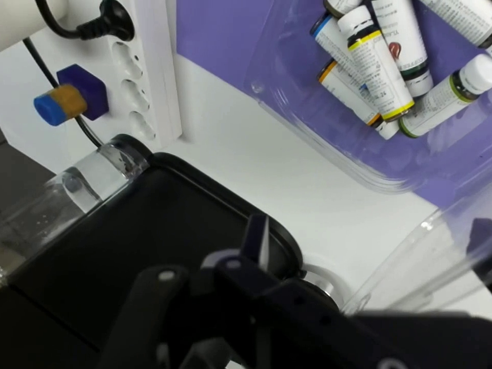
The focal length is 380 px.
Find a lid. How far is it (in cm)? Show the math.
Position in the image: (481, 71)
Endpoints: (469, 61), (491, 88)
Apparent size = sqrt((491 - 469)^2 + (88 - 61)^2) = 35 px
Physical size: about 2.2 cm
Depth = focal length * physical size / apparent size = 380 * 2.2 / 35 = 23.9 cm
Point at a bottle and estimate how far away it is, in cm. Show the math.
Position in the image: (368, 46)
Endpoints: (360, 71), (392, 56)
Apparent size = sqrt((392 - 360)^2 + (71 - 56)^2) = 35 px
Physical size: about 2.3 cm
Depth = focal length * physical size / apparent size = 380 * 2.3 / 35 = 25.0 cm
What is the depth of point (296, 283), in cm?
9.9
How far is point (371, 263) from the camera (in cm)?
46.6
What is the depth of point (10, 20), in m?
0.385
